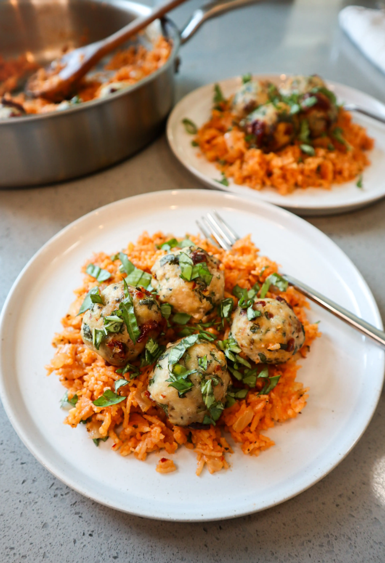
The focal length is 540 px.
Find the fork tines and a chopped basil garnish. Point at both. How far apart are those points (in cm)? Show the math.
Fork tines: at (217, 230), depth ≈ 44.3 cm
Chopped basil garnish: at (130, 318), depth ≈ 32.2 cm
Difference across the image ≈ 8.6 cm
Depth difference = 44.3 − 32.2 = 12.1 cm
Distance = √(difference across the image² + depth difference²) = √(8.6² + 12.1²) = 14.8 cm
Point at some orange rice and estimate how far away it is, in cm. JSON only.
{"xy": [141, 410], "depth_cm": 33.0}
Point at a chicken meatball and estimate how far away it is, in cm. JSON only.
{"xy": [200, 377], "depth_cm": 30.3}
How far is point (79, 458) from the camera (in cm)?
31.7
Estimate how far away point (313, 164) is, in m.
0.494
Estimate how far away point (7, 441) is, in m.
0.352
